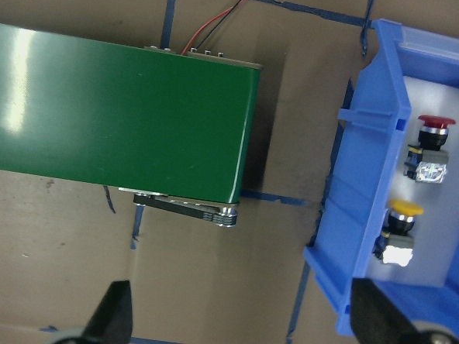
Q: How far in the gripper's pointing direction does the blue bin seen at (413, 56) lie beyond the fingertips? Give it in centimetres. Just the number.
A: 24.9
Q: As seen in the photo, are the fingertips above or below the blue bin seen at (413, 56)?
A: below
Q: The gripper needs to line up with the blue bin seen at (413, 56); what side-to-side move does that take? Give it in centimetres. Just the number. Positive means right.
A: 20.6
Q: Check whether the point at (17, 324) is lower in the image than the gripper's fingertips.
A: yes
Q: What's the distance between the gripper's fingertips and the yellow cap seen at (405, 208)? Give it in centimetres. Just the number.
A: 35.9
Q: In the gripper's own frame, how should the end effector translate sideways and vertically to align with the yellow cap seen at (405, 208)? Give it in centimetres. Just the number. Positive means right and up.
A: (22.3, -3.4)
